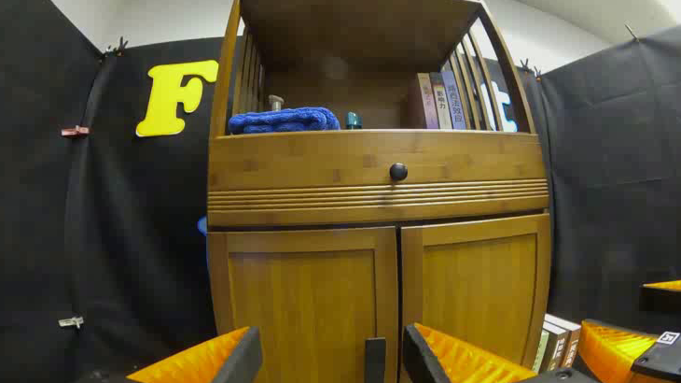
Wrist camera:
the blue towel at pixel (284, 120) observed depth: 47.4 cm
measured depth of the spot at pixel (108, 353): 63.1 cm
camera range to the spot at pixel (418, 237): 40.5 cm
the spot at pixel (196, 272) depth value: 77.3 cm
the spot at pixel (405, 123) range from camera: 83.9 cm
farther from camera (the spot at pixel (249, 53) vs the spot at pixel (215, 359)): The spot at pixel (249, 53)
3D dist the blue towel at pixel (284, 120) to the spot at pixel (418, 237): 29.8 cm
